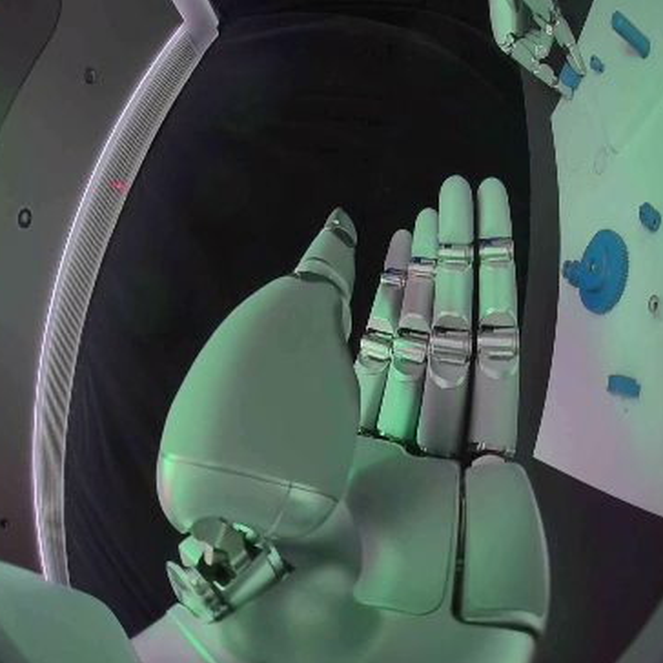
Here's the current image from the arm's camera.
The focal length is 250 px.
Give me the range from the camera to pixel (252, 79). It's roughly 79.9 centimeters from the lens.
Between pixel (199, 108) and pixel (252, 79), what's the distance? I get 29.7 centimeters.
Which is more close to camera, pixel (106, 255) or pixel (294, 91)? Closer: pixel (294, 91)
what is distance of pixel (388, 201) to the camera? About 59.5 centimeters from the camera.
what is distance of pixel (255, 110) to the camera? I'd estimate 76.2 centimeters.
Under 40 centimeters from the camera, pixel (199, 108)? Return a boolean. false
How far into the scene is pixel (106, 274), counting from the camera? Roughly 88.3 centimeters from the viewpoint.
